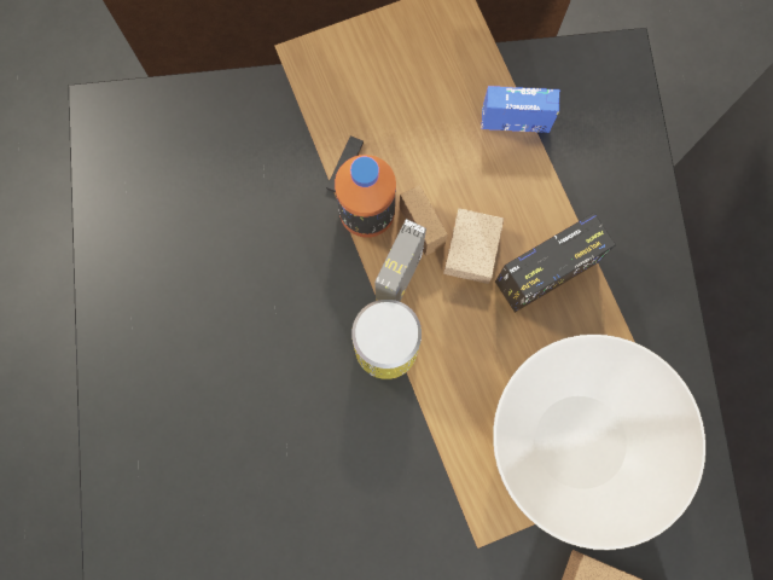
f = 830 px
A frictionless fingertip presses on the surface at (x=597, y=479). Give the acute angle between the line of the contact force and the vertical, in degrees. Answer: around 1 degree
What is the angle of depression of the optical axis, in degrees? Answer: around 78 degrees
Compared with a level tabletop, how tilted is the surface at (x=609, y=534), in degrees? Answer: around 64 degrees
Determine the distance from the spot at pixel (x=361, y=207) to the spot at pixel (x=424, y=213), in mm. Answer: around 89 mm
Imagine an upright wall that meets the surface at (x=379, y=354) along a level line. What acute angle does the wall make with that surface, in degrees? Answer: around 90 degrees
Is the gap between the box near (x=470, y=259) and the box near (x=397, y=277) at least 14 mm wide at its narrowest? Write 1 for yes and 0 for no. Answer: 1
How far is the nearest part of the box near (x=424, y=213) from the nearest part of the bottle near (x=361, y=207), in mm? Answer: around 5 mm
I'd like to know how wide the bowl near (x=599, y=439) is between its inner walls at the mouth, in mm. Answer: around 218 mm
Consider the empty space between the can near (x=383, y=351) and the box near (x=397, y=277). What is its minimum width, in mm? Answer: around 6 mm
